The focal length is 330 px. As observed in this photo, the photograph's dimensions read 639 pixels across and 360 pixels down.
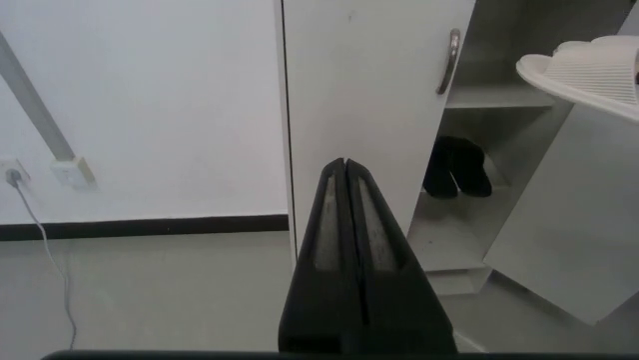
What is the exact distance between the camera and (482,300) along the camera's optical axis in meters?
1.041

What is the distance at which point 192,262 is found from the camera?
1.110 metres

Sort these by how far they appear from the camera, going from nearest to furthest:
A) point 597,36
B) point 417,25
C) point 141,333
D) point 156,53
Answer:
point 417,25, point 597,36, point 156,53, point 141,333

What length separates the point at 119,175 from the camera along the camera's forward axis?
1013 mm

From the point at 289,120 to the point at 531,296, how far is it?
40.17 inches

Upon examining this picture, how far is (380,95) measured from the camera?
1.787 feet

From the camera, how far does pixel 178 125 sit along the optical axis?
0.914 meters

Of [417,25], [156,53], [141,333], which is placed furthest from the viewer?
[141,333]

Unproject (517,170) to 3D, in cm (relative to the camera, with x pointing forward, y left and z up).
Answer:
(80.2, -49.3, 3.5)

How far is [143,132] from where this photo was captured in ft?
3.018

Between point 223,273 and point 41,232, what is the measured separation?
675 mm

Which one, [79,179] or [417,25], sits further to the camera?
[79,179]

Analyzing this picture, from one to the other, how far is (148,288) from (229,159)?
493mm

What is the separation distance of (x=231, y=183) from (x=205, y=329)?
1.458 feet

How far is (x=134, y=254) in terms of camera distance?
1129 millimetres

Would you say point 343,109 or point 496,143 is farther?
point 496,143

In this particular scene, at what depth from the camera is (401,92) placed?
547 millimetres

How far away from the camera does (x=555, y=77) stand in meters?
0.364

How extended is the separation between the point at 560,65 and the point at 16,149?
127.6 centimetres

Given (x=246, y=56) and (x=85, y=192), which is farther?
(x=85, y=192)

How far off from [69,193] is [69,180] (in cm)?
9.3

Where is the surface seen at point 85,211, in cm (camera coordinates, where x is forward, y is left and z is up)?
(109.8, 79.0, -9.1)

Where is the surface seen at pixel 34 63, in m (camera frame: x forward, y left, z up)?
(0.781, 0.684, 0.291)
